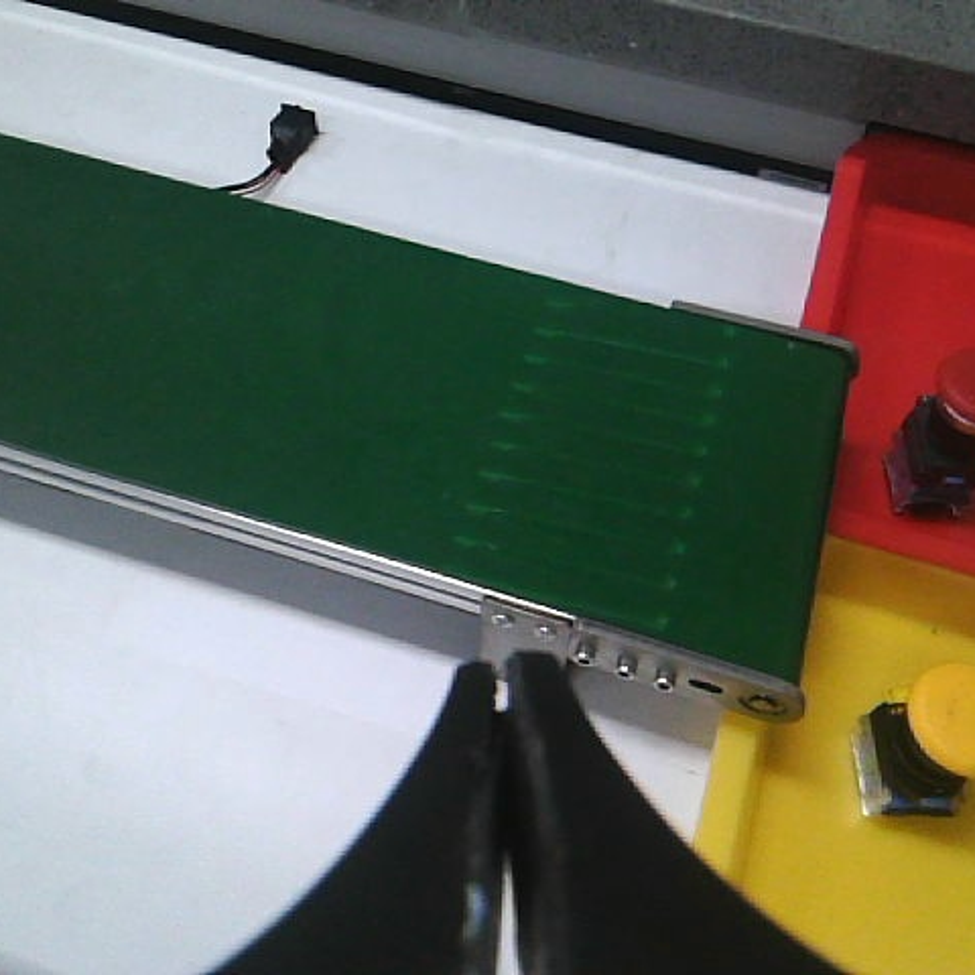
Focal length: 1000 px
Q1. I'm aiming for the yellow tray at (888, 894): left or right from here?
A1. My answer: right.

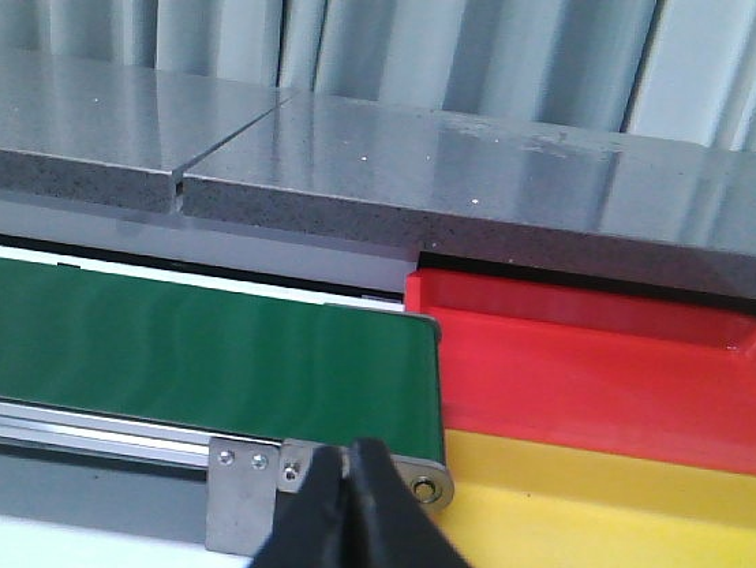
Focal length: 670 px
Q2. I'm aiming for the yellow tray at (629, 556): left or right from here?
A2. My answer: right.

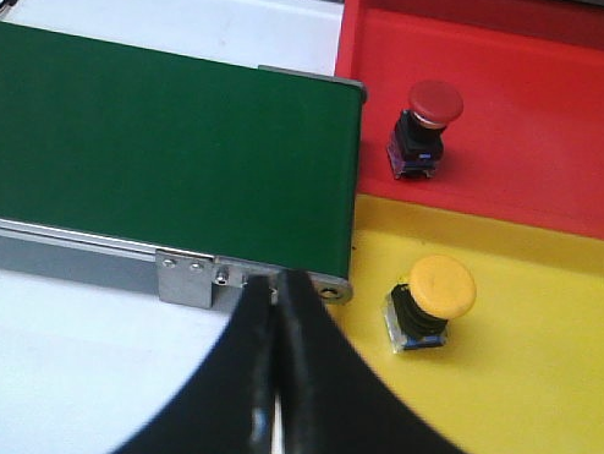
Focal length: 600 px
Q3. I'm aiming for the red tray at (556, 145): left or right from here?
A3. My answer: right.

